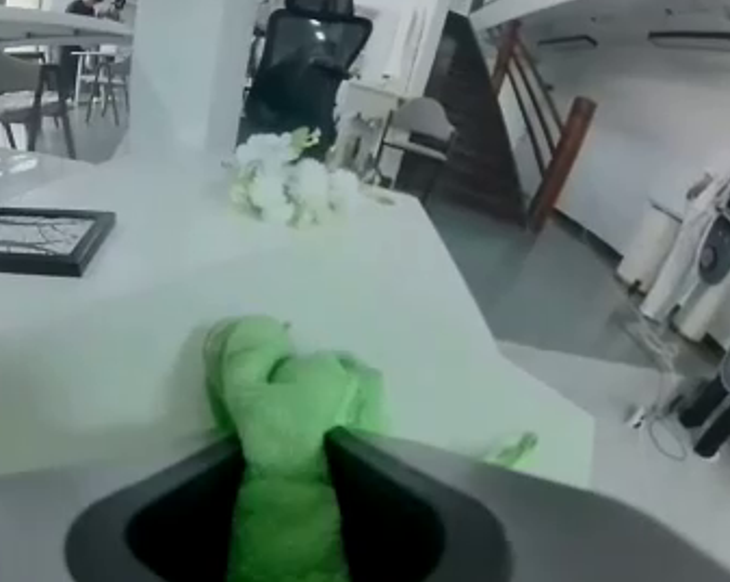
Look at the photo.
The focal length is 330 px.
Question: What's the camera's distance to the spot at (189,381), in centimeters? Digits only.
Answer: 18.3

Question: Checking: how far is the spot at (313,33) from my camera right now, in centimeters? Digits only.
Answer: 116.5

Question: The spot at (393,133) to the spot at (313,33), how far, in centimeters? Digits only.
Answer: 123.6

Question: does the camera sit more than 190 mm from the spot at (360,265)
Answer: Yes

